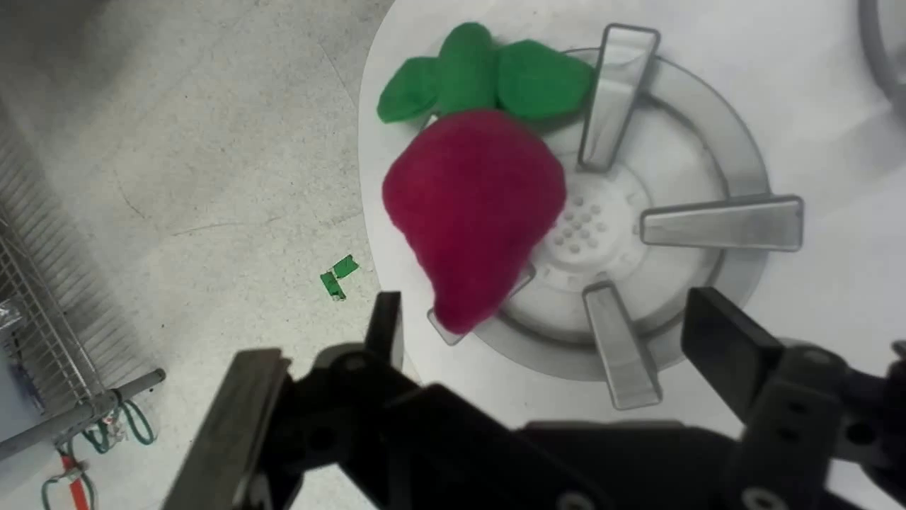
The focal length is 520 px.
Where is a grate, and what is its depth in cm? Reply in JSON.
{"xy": [723, 223], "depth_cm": 17.5}
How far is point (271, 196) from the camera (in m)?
0.799
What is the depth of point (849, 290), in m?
0.179
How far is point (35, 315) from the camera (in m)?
0.985
